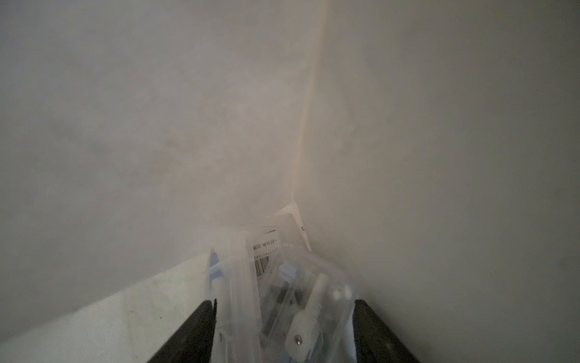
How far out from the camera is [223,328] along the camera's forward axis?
0.115 meters

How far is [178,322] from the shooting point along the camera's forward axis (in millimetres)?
143

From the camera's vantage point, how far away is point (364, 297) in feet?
0.362

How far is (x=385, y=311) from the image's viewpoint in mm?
97

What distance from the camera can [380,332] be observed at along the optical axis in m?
0.071

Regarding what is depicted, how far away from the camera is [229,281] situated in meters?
0.130

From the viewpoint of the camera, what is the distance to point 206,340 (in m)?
0.082

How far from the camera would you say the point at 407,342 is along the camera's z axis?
0.088 m

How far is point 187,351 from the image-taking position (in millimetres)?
67
